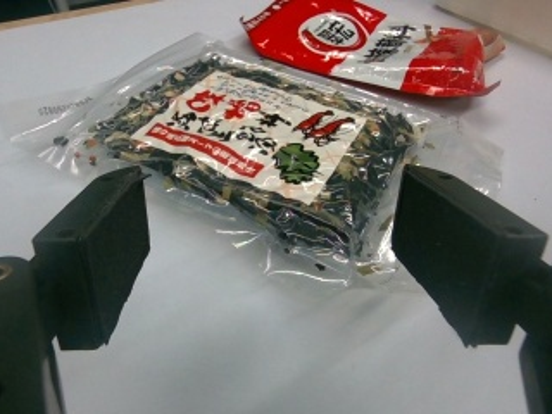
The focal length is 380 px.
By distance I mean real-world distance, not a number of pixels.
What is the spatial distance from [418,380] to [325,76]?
0.803 ft

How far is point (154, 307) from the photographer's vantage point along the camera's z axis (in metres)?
0.16

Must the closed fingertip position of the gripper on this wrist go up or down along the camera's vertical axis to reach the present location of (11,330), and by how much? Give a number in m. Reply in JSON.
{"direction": "down", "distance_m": 0.024}

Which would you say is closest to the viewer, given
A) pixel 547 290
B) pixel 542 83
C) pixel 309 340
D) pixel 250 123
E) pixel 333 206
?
pixel 547 290

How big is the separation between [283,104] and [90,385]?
0.20 metres

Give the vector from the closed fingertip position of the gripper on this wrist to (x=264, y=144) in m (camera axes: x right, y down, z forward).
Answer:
(-0.004, -0.033, 0.115)

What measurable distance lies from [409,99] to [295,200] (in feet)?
0.55

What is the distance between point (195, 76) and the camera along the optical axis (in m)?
0.28

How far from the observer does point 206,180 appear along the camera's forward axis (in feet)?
0.65

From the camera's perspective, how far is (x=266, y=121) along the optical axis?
240 millimetres

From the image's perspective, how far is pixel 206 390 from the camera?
14.2cm

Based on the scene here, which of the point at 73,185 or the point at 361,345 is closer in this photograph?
the point at 361,345

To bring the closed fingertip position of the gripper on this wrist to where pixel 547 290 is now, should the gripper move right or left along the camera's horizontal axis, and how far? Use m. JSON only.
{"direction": "right", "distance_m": 0.054}

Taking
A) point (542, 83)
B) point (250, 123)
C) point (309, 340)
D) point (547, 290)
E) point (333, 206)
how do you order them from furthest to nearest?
point (542, 83) → point (250, 123) → point (333, 206) → point (309, 340) → point (547, 290)

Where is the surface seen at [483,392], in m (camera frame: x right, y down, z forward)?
(0.082, 0.073, 0.153)

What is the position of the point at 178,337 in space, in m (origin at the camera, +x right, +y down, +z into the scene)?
(-0.041, 0.055, 0.155)

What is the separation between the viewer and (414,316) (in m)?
0.17

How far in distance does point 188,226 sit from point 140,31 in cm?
25.6

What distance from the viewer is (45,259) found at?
6.9cm

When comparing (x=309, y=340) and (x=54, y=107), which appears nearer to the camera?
(x=309, y=340)

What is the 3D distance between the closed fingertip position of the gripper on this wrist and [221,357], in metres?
0.08

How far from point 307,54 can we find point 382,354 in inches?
10.53

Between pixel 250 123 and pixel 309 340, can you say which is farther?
pixel 250 123

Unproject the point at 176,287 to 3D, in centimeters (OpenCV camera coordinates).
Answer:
(-4.6, 3.7, 17.0)

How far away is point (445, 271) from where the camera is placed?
0.09 m

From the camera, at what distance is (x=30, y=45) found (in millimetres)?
322

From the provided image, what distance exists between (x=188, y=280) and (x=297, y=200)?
0.216 feet
